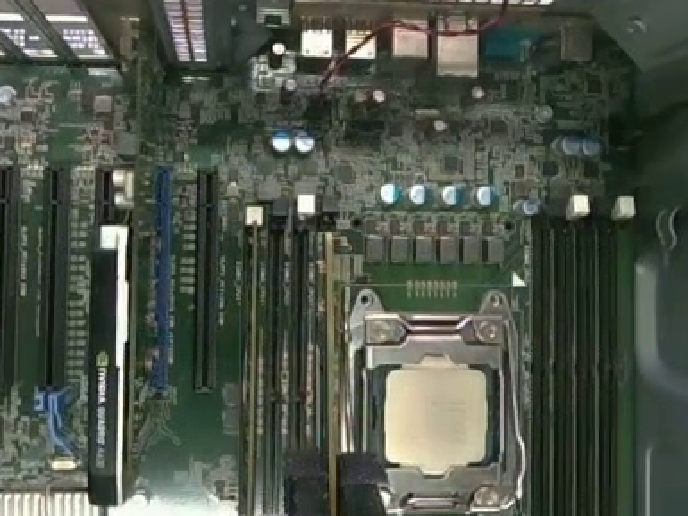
Camera-to-point at <311, 393> range?
Options: 0.566 metres | 0.298 metres
-> 0.298 metres
0.7 metres: is the point at <240, 45> farther than that from the camera?
Options: No | Yes
-> No
From where this photo was taken, how far away is the point at <183, 184>?
Options: 0.468 metres | 0.754 metres | 0.290 metres
-> 0.290 metres
need distance the point at <479, 65> to the point at <183, 184>
Options: 0.221 metres | 0.138 metres | 0.356 metres
-> 0.138 metres
How distant is the point at <388, 97> from the point at <22, 215>?
Options: 0.161 metres | 0.353 metres | 0.238 metres
-> 0.161 metres
The point at <22, 215>: less than 0.5 metres from camera?
Options: No | Yes
-> Yes
What's the depth to the point at <479, 65>?
Options: 0.308 metres | 1.954 metres | 0.570 metres | 1.055 metres
-> 0.308 metres
What depth would a depth sensor at the camera report for the point at <388, 97>?
Options: 0.302 metres | 0.481 metres
-> 0.302 metres
